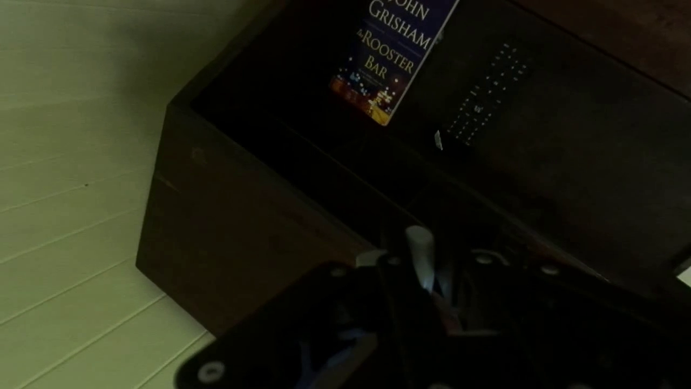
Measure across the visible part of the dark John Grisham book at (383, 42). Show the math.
Physical size ≈ 10.5 cm
Endpoints: (354, 26), (421, 63)
Size in pixels = √((421 - 354)² + (63 - 26)²) = 77 px
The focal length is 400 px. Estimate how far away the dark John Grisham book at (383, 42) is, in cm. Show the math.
Depth = focal length × physical size / size in pixels = 400 × 10.5 / 77 = 54.5 cm
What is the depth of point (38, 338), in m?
0.475
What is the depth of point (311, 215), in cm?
39.3
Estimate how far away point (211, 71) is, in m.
0.449
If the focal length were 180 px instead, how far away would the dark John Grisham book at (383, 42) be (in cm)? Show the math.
Depth = focal length × physical size / size in pixels = 180 × 10.5 / 77 = 24.5 cm
